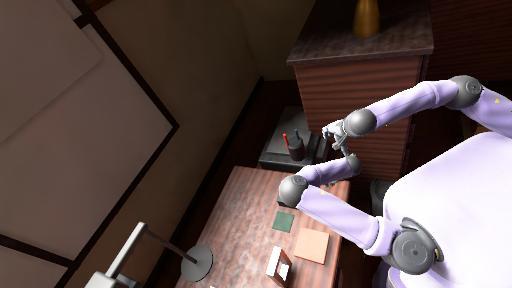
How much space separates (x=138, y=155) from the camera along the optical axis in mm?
1750

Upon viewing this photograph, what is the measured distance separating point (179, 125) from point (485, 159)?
191.0 centimetres

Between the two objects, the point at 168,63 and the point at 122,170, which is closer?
the point at 122,170

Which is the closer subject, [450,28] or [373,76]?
[373,76]

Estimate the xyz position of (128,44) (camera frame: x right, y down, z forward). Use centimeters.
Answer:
(-91.0, -71.0, 173.4)

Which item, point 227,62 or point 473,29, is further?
point 227,62

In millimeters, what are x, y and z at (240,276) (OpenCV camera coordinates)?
(-74, 630, 1155)

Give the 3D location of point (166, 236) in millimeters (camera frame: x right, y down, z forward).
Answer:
(-804, 831, 2182)

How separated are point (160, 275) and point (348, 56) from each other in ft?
7.269

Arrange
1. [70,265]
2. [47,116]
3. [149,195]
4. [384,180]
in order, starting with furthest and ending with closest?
[149,195]
[384,180]
[70,265]
[47,116]

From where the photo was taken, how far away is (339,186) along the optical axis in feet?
4.246

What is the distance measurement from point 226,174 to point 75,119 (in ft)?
4.958

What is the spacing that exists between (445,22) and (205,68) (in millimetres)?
2173

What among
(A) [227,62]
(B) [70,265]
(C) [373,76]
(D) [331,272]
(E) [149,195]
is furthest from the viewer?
(A) [227,62]

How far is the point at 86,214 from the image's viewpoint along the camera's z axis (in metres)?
1.467

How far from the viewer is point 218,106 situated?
2.714m

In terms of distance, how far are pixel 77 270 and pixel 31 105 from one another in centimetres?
105.9

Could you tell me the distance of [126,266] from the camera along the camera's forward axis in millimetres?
1851

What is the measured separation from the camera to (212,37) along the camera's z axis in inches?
99.88

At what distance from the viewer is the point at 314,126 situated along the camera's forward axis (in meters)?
1.513

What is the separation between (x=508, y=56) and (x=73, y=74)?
128.58 inches

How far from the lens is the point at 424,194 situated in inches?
25.26

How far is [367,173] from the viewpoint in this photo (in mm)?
1689
